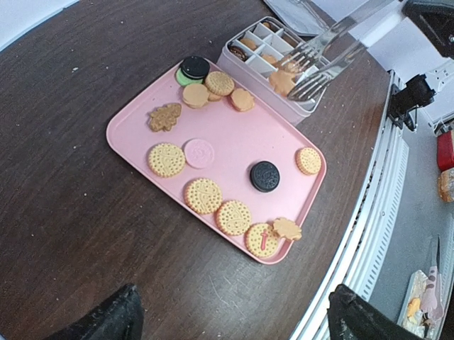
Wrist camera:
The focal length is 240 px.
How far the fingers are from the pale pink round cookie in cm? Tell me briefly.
25.6 centimeters in a straight line.

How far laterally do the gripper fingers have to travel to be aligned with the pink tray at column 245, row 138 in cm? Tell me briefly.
About 1.4 centimeters to the right.

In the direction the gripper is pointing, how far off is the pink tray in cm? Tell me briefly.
Approx. 29.3 centimeters.

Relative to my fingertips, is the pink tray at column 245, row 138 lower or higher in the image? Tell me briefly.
The pink tray at column 245, row 138 is higher in the image.

